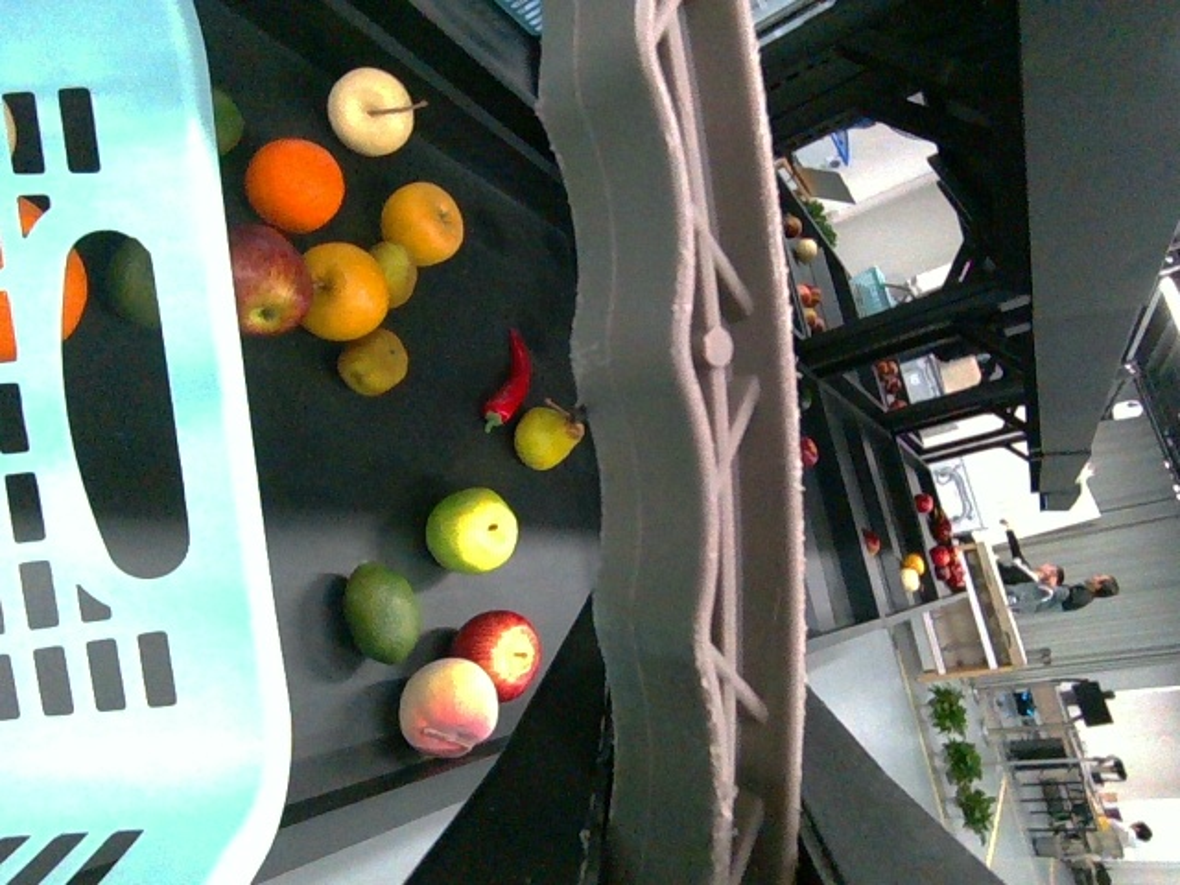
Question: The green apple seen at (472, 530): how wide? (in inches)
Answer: 3.1

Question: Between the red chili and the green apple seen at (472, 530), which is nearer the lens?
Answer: green apple

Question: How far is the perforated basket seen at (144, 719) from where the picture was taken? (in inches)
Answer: 9.0

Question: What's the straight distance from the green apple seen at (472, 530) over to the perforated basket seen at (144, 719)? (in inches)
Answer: 15.4

